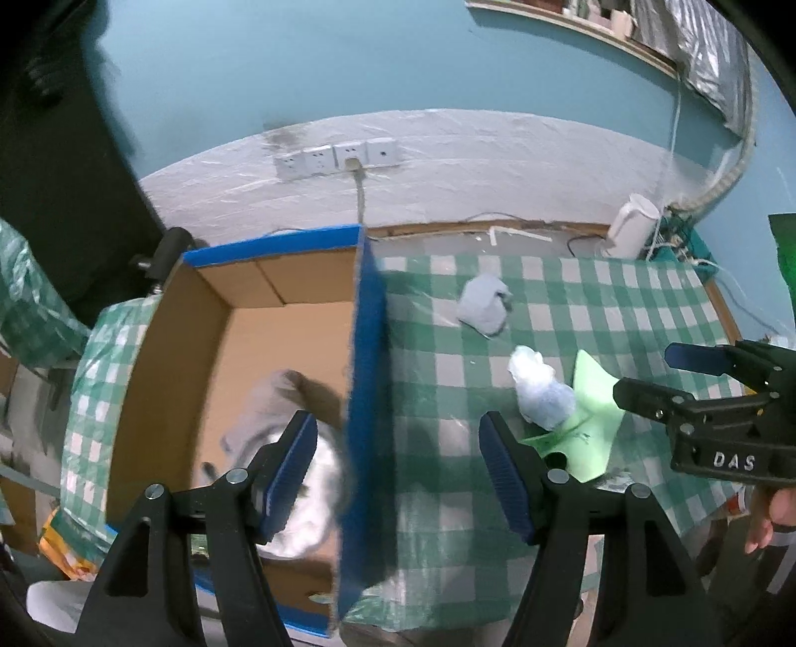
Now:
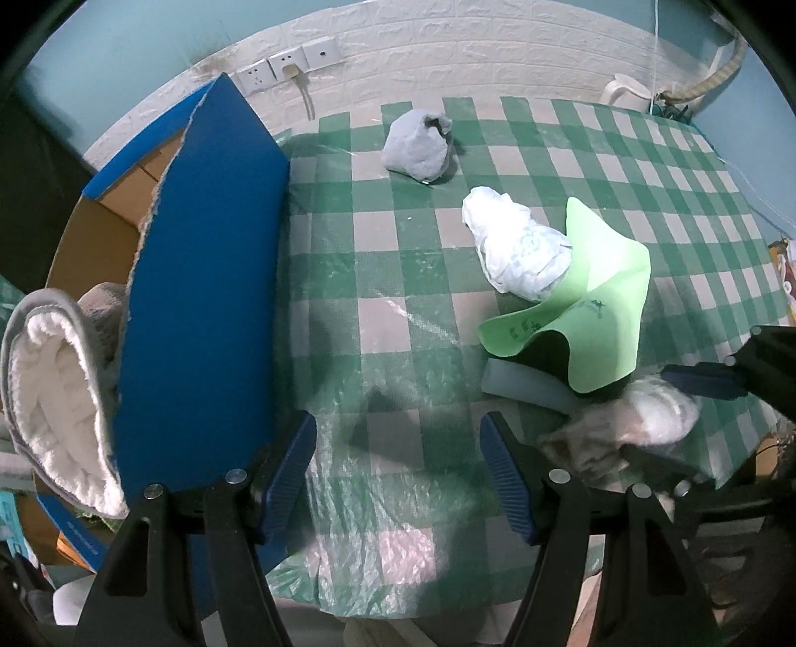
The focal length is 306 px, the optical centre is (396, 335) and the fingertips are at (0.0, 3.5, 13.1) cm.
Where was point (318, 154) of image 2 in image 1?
[407, 294]
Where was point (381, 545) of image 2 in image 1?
[441, 577]
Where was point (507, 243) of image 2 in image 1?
[537, 394]
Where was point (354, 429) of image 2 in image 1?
[432, 502]
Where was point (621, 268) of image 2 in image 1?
[607, 402]
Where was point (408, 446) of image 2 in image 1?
[464, 514]
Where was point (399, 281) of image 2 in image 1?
[465, 409]
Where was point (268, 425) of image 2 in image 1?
[372, 497]
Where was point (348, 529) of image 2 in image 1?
[422, 566]
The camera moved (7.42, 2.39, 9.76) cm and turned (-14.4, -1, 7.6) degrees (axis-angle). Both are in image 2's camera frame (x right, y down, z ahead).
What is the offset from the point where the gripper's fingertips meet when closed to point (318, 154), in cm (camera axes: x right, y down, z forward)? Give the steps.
In image 1: (407, 294)
Lens distortion: too large to triangulate
Depth ≈ 22.5 cm
Right of the camera ≈ -6.7 cm
Down from the camera ≈ -15.7 cm
Offset = (right, down, depth) - fingertips = (-6.7, -15.7, 22.5) - (0.0, 3.5, 13.1) = (-6.7, -19.2, 9.4) cm
Between the fingers? no
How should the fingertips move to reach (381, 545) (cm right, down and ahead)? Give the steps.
In image 1: (441, 577)
Lens distortion: too large to triangulate
Depth ≈ 14.3 cm
Right of the camera ≈ -0.8 cm
Down from the camera ≈ 11.8 cm
Offset = (right, down, depth) - fingertips = (-0.8, 11.8, 14.3) - (0.0, 3.5, 13.1) = (-0.8, 8.3, 1.2) cm
Between the fingers? no
